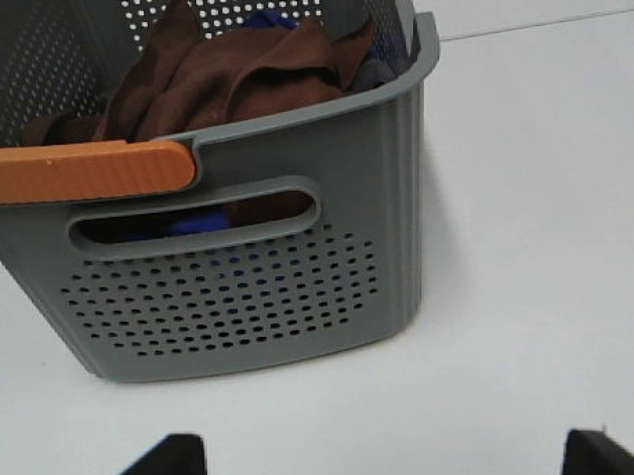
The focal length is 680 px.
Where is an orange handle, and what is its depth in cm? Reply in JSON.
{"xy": [66, 169], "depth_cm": 29.0}
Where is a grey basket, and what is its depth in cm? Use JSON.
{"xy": [246, 289], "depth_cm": 37.9}
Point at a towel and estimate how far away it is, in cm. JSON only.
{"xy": [210, 76], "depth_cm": 41.1}
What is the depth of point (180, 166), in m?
0.29
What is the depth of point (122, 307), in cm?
37.8
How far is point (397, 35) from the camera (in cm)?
40.4
